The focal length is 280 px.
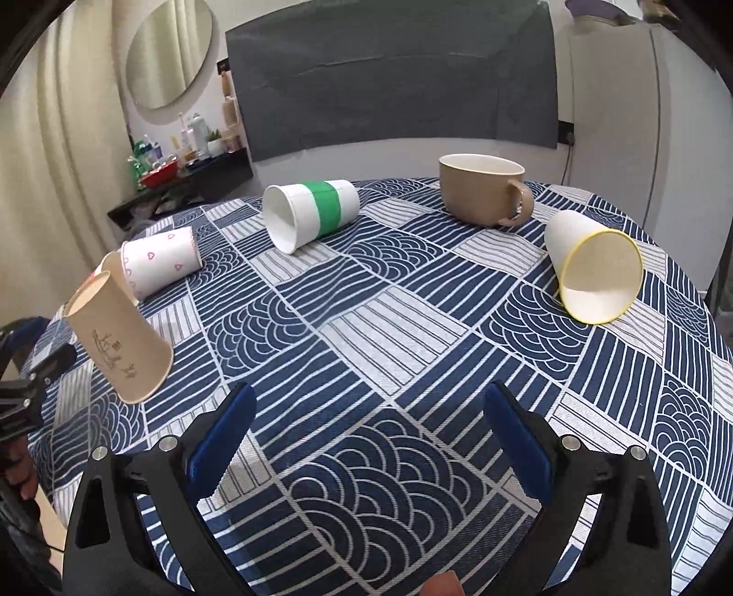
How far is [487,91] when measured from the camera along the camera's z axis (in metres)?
0.660

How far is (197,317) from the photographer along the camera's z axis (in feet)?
0.742

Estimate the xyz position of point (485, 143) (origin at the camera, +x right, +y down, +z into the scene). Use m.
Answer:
(0.410, -0.551, 0.784)

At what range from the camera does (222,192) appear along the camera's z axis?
33.47 inches

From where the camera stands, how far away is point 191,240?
263 millimetres

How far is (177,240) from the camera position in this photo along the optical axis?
0.837 ft

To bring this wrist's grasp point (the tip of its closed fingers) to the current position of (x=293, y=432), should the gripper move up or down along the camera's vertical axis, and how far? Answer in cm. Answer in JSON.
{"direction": "down", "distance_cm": 3.1}

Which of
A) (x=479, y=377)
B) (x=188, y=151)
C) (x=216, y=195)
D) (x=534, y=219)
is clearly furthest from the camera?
(x=188, y=151)

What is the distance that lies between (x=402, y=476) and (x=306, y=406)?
6.6cm

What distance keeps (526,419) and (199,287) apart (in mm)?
303

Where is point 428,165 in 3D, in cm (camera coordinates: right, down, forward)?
(21.7, -48.6, 88.0)

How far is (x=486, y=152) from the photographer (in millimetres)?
805

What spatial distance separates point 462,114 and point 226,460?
3.336ft

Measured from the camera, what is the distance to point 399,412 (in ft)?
0.465

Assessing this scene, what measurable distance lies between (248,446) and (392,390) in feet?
0.288

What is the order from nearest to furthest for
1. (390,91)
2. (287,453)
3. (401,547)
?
1. (401,547)
2. (287,453)
3. (390,91)

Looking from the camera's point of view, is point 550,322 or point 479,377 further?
point 550,322

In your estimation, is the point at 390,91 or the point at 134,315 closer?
the point at 134,315

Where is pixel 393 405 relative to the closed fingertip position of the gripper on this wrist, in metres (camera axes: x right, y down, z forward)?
(0.014, 0.017, 0.017)

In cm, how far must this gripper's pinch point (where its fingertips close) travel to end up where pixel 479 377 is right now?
6.9

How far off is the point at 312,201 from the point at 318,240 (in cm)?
5.3

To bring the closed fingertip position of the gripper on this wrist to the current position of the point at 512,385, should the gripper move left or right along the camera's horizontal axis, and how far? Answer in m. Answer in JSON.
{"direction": "right", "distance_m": 0.083}

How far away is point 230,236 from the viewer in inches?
14.06

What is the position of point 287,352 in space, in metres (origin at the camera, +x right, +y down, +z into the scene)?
(-0.053, 0.032, 0.184)

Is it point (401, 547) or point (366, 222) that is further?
point (366, 222)

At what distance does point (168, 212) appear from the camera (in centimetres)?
85.1

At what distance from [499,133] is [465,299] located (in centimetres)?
88.2
